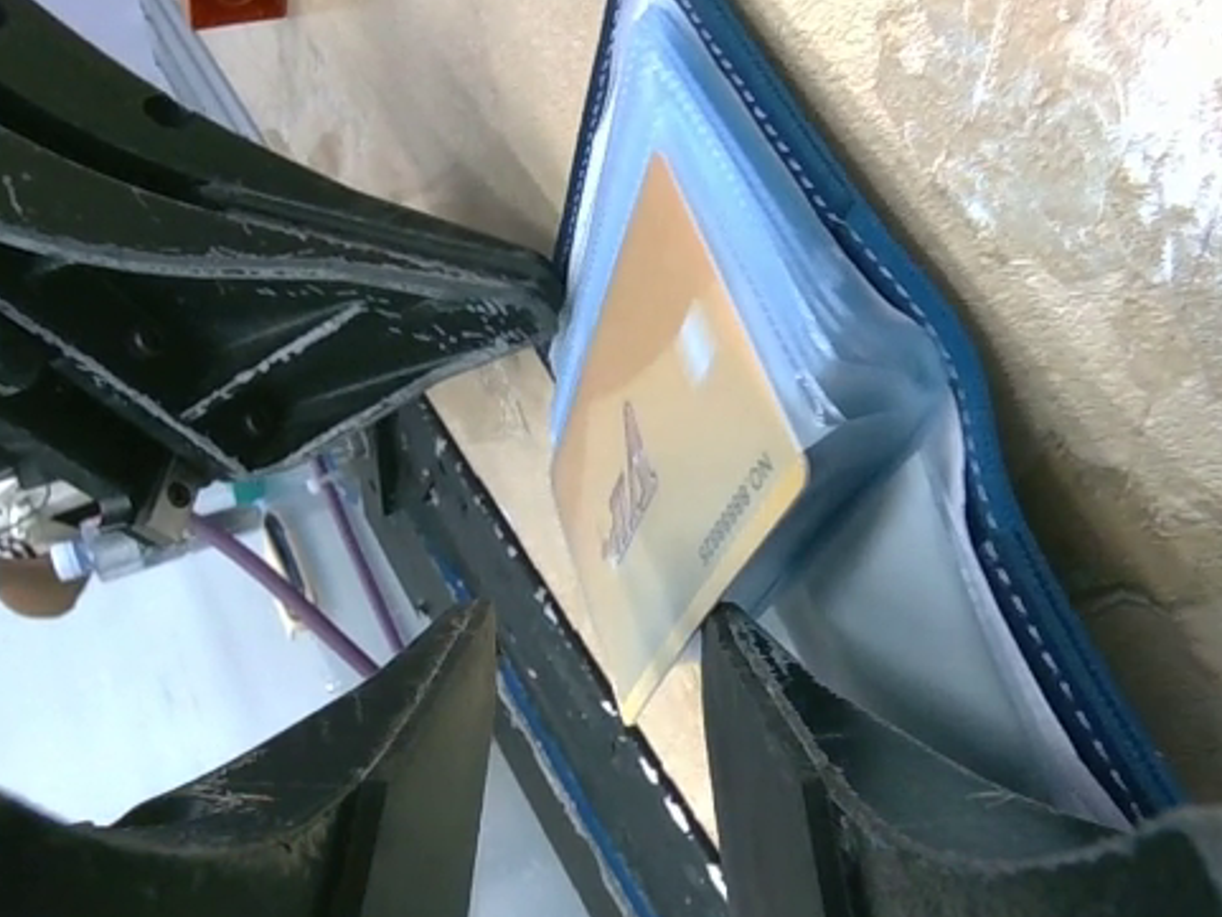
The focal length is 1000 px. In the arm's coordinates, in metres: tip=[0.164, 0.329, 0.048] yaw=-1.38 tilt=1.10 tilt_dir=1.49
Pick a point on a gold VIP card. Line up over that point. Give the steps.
Gold VIP card: at (679, 463)
Where the gripper would land: (667, 596)
Gap right in the picture ≈ -0.003 m
Gap up in the picture ≈ 0.022 m
Picture right, in the arm's axes = (cos(yaw), sin(yaw)) = (cos(-1.38), sin(-1.38)) = (0.190, -0.982)
Picture up, in the arm's axes = (-sin(yaw), cos(yaw)) = (0.982, 0.190)
Move = gap right * picture right + gap up * picture up = -0.003 * (0.190, -0.982) + 0.022 * (0.982, 0.190) = (0.021, 0.007) m
Goal = tip + move = (0.164, 0.329) + (0.021, 0.007) = (0.185, 0.336) m
Length of the move = sqrt(0.021^2 + 0.007^2) = 0.022 m
Already lined up (within 0.02 m)? 0.022 >= 0.02, so no
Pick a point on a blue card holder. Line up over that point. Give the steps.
Blue card holder: at (1020, 702)
Where the gripper would land: (667, 596)
Gap right in the picture ≈ 0.053 m
Gap up in the picture ≈ 0.022 m (measured in the arm's xy plane; from this camera angle, the point appears below the landing spot)
Picture right, in the arm's axes = (cos(yaw), sin(yaw)) = (cos(-1.38), sin(-1.38)) = (0.190, -0.982)
Picture up, in the arm's axes = (-sin(yaw), cos(yaw)) = (0.982, 0.190)
Move = gap right * picture right + gap up * picture up = 0.053 * (0.190, -0.982) + 0.022 * (0.982, 0.190) = (0.032, -0.048) m
Goal = tip + move = (0.164, 0.329) + (0.032, -0.048) = (0.196, 0.281) m
Length of the move = sqrt(0.032^2 + (-0.048)^2) = 0.058 m
Already lined up (within 0.02 m)? 0.058 >= 0.02, so no
